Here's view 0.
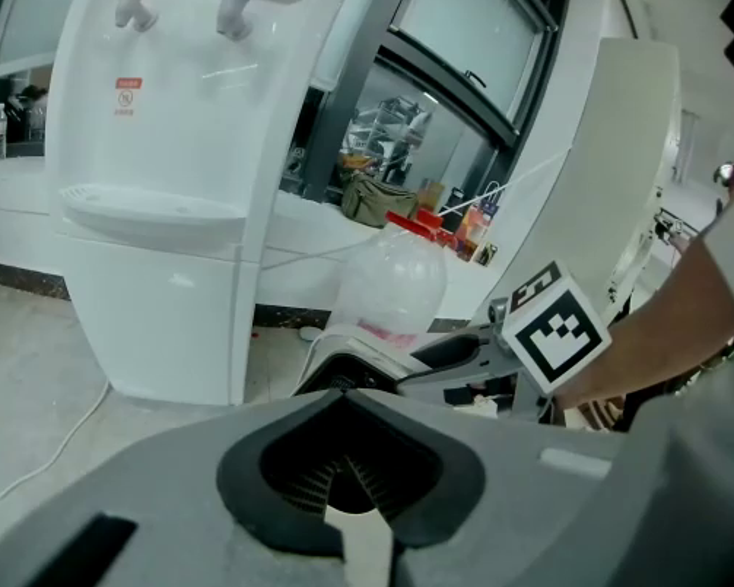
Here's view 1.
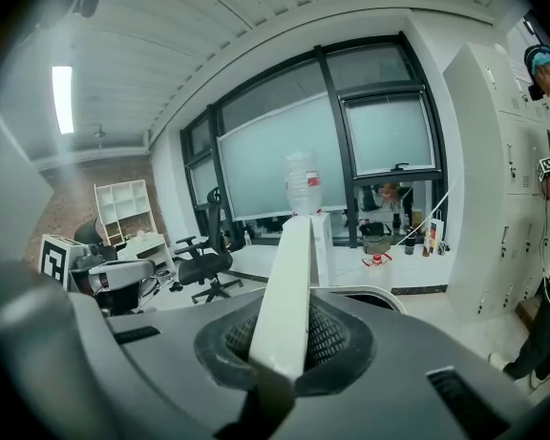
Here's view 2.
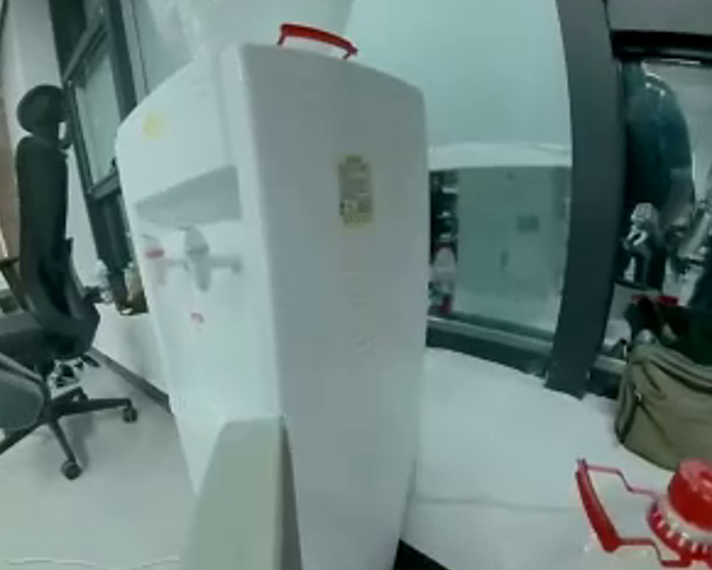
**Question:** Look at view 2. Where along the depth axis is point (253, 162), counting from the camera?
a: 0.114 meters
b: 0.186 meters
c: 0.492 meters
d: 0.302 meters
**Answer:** d

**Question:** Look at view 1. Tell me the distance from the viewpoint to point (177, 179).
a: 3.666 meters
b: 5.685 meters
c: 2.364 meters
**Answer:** c

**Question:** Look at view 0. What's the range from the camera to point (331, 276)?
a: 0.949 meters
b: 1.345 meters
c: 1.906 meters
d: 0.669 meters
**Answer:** d

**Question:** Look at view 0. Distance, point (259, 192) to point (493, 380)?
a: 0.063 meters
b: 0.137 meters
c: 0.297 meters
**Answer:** c

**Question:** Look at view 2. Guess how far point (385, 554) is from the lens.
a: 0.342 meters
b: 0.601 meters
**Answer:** b

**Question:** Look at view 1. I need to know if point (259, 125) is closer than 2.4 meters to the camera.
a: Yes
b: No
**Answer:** a

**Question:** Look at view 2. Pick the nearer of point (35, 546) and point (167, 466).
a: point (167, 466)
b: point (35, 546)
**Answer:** b

